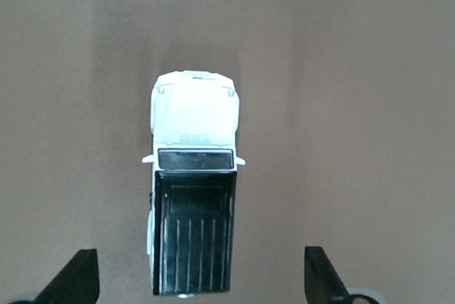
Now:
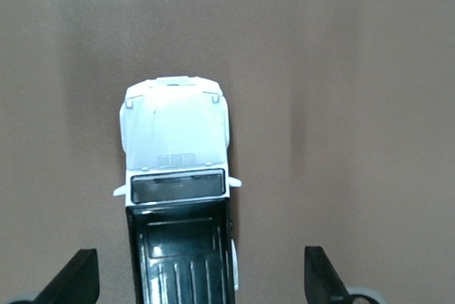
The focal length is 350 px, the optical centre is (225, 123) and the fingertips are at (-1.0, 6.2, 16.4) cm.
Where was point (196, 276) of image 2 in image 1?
[205, 231]
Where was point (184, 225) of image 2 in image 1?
[199, 190]
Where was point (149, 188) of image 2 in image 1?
[172, 158]
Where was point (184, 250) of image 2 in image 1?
[197, 209]
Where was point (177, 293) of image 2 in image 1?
[188, 244]
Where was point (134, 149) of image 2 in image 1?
[161, 127]
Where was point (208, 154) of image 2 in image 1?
[220, 137]
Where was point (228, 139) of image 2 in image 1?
[237, 125]
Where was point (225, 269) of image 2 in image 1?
[228, 227]
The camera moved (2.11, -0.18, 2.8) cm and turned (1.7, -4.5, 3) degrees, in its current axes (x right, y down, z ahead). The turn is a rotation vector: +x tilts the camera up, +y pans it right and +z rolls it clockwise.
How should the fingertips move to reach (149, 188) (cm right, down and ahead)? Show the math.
In image 1: (172, 158)
Lens distortion: small
Without the rotation = (172, 158) rotated by (-1.7, 4.5, -3) degrees = (202, 170)
Parallax in x = 202 - 149 = 53 px
Pixels from centre = 202 - 225 = -23 px
Depth = (focal length * move right - pixels from centre * move ahead) / parallax = (350 * 2.11 - (-23) * 2.8) / 53 = (738.5 - (-64.4)) / 53 = 802.9 / 53 = 15.1 cm
Right of the camera = (x - centre x) * depth / focal length = (149 - 225) * 15.1 / 350 = -3.3 cm
Down from the camera = (y - centre y) * depth / focal length = (188 - 123) * 15.1 / 350 = 2.8 cm
Offset = (right, down, depth) - fingertips = (-3.3, 2.8, 15.1) - (-1.0, 6.2, 16.4) = (-2.3, -3.4, -1.3) cm
Between the fingers? no
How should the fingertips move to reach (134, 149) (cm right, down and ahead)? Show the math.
In image 1: (161, 127)
Lens distortion: small
Without the rotation = (161, 127) rotated by (-1.7, 4.5, -3) degrees = (190, 140)
Parallax in x = 190 - 134 = 56 px
Pixels from centre = 190 - 225 = -35 px
Depth = (focal length * move right - pixels from centre * move ahead) / parallax = (350 * 2.11 - (-35) * 2.8) / 56 = (738.5 - (-98)) / 56 = 836.5 / 56 = 14.9 cm
Right of the camera = (x - centre x) * depth / focal length = (134 - 225) * 14.9 / 350 = -3.9 cm
Down from the camera = (y - centre y) * depth / focal length = (149 - 123) * 14.9 / 350 = 1.1 cm
Offset = (right, down, depth) - fingertips = (-3.9, 1.1, 14.9) - (-1.0, 6.2, 16.4) = (-2.9, -5.1, -1.5) cm
Between the fingers? no
